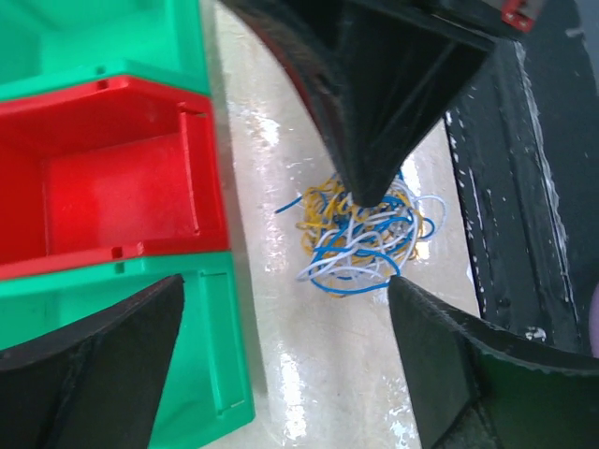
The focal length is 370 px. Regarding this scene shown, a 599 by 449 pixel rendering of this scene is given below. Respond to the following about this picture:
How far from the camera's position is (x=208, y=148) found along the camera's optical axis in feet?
0.892

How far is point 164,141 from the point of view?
1.015 feet

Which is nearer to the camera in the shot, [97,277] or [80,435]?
[80,435]

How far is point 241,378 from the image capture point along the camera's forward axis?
0.251 m

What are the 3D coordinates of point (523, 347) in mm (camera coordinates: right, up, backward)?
(50, -28, -84)

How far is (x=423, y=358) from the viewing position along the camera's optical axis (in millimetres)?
103

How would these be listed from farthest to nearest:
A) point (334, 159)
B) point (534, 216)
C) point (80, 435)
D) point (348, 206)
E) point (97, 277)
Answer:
point (534, 216)
point (97, 277)
point (348, 206)
point (334, 159)
point (80, 435)

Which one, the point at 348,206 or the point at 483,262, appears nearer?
the point at 348,206

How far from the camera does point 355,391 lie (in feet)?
0.897

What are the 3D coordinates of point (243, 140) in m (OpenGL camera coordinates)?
(-0.052, 0.073, -0.306)

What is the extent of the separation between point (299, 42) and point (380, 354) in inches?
9.30

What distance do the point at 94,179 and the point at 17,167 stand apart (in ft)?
0.181

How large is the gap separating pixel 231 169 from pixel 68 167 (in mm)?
146

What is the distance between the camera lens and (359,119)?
0.428ft

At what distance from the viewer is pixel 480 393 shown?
0.070 meters

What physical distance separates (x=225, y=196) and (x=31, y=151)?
16.3 cm

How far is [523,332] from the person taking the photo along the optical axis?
10.32 inches

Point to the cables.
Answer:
[360, 238]
